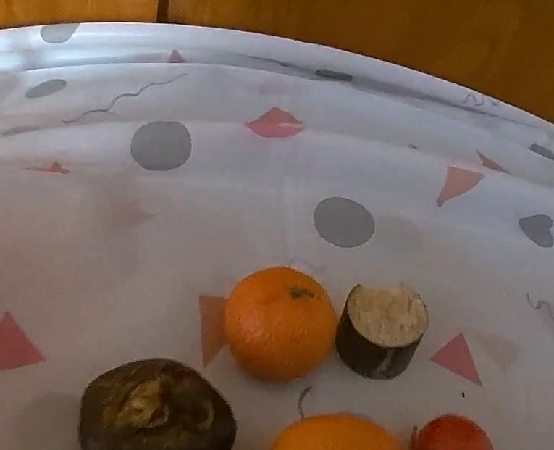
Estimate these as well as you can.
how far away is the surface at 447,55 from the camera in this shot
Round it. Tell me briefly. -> 35 cm.
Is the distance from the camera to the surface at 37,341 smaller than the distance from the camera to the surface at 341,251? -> Yep.
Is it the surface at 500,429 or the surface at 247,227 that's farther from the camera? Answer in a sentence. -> The surface at 247,227, it's more distant.
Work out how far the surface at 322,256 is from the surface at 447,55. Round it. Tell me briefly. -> Looks like 26 cm.
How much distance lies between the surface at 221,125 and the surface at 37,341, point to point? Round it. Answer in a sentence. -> That's roughly 13 cm.
